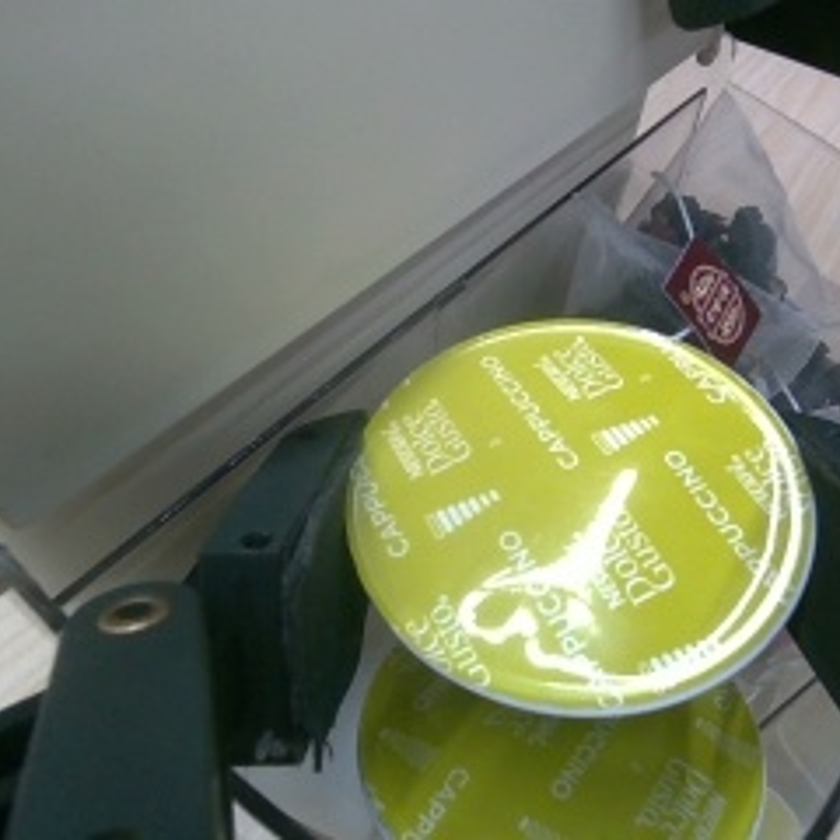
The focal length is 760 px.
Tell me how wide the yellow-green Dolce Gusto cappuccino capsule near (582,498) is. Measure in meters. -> Roughly 0.047 meters
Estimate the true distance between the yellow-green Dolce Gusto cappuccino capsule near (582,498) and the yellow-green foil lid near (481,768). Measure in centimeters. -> Roughly 4.1 centimeters
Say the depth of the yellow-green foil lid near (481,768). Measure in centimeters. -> Roughly 9.5 centimeters
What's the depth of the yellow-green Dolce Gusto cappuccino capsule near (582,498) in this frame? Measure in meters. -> Roughly 0.078 meters
